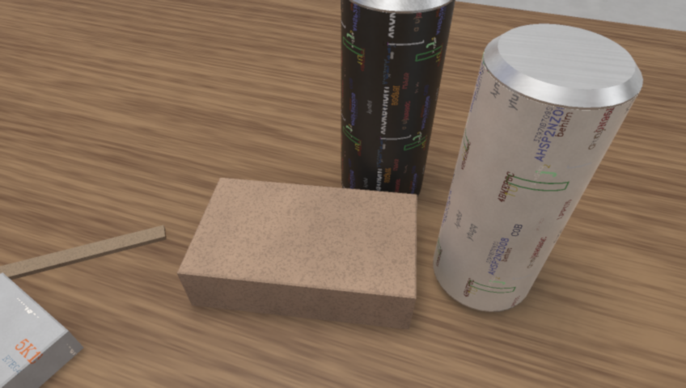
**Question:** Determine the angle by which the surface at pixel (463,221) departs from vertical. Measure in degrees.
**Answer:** 0 deg.

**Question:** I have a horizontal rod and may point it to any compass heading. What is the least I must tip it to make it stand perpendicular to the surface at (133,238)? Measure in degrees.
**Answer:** 90 deg.

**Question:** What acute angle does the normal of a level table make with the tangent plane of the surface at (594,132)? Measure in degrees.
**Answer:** 0 deg.

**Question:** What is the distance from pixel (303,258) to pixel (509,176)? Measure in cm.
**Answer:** 10.4 centimeters.

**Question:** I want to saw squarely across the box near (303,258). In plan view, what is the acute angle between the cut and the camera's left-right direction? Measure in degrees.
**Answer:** 83 deg.

